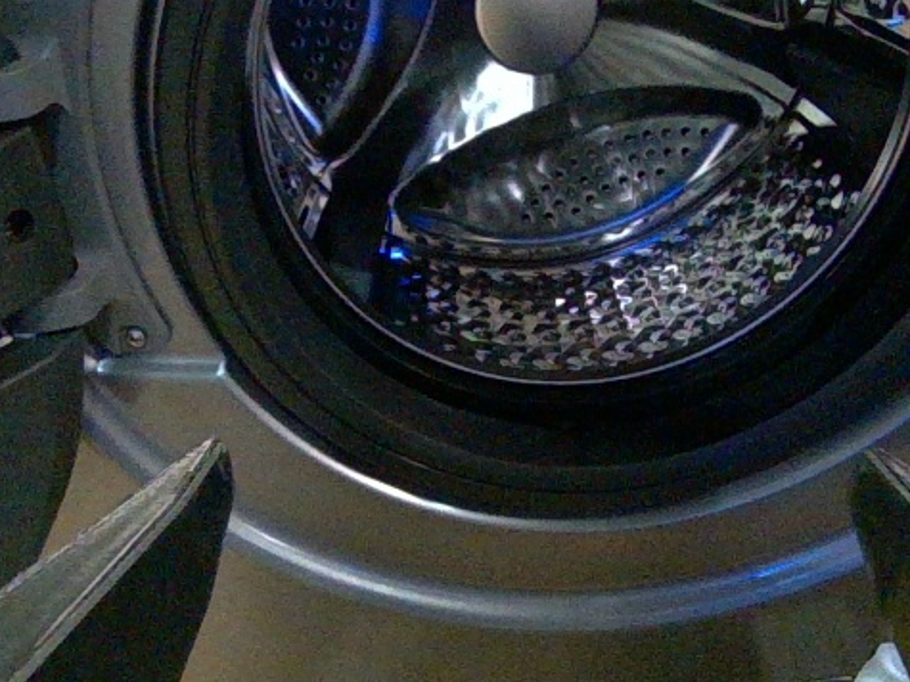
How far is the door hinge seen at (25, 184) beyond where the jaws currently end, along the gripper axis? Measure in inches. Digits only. 6.7
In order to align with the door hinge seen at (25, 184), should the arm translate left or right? left
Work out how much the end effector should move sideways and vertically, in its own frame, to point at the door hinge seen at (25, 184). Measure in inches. left by 6.3; down by 0.8
